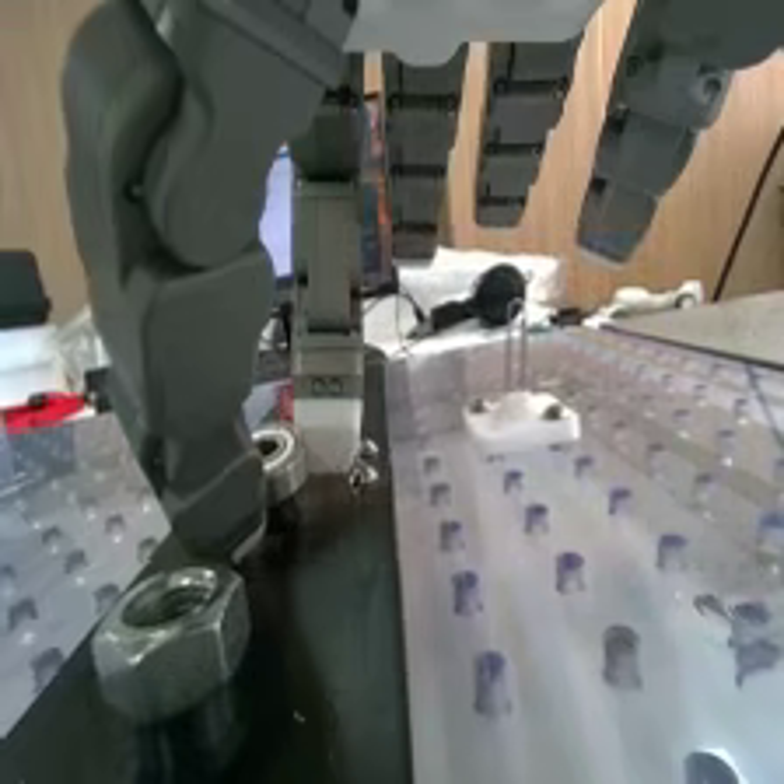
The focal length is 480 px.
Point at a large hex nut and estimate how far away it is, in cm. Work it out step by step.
Pixel: (176, 638)
Edge pixels: (144, 581), (202, 697)
Size in pixels = √((202 - 144)² + (697 - 581)²) = 130 px
Physical size ≈ 1.8 cm
Distance = focal length · physical size / size in pixels = 480 · 1.8 / 130 = 6.6 cm
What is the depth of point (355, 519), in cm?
13.1
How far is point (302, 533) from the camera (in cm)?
12.9
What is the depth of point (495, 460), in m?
0.176
